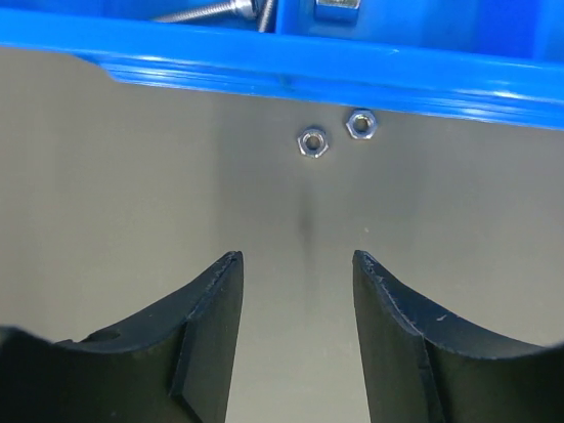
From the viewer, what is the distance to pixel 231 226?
19.9 centimetres

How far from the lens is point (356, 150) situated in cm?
19.0

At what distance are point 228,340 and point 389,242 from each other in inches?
4.09

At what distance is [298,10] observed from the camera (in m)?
0.173

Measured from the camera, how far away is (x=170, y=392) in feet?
0.225

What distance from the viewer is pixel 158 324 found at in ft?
0.270

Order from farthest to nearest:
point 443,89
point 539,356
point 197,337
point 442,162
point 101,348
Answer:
point 442,162 > point 443,89 > point 197,337 > point 101,348 > point 539,356

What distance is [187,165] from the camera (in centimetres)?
19.7

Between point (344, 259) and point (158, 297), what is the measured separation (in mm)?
97

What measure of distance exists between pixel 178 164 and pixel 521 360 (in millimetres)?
178

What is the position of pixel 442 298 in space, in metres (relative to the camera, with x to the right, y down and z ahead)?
(0.080, 0.043, 0.196)

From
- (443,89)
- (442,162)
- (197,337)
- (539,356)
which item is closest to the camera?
(539,356)

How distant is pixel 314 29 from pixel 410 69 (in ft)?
0.295

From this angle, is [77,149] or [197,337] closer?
[197,337]

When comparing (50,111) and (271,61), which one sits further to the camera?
(50,111)

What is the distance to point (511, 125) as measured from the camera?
0.182 metres

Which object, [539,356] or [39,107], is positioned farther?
[39,107]

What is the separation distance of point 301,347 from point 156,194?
107 millimetres

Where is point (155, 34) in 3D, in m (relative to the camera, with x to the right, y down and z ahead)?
(-0.034, -0.047, 0.107)

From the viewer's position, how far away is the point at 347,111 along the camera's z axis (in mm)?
188

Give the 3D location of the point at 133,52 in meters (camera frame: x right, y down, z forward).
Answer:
(-0.040, -0.043, 0.109)

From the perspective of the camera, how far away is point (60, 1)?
0.469ft

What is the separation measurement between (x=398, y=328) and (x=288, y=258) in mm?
122
